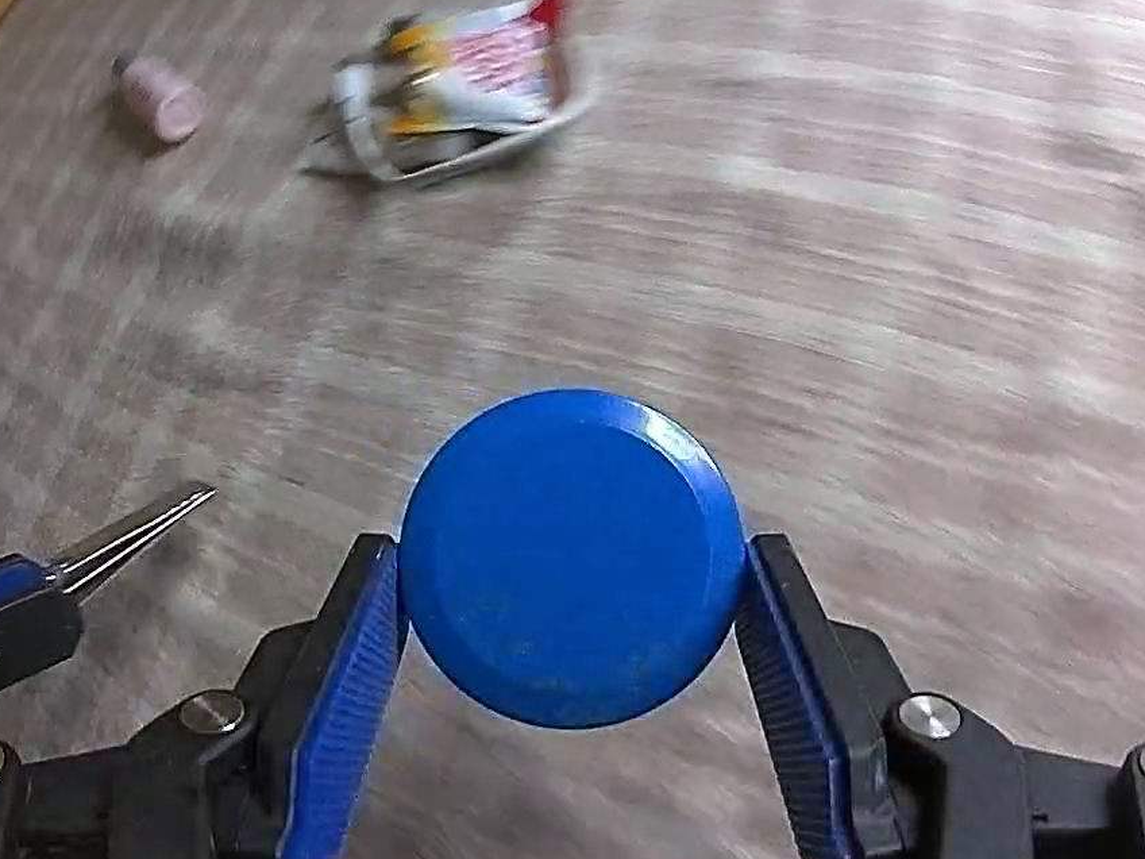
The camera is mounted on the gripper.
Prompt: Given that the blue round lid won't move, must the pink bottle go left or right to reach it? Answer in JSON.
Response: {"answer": "right"}

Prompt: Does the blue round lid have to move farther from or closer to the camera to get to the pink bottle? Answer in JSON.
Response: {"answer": "farther"}

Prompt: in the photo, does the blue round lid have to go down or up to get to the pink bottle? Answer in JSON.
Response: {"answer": "up"}

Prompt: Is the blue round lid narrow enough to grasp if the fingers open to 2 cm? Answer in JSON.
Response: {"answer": false}

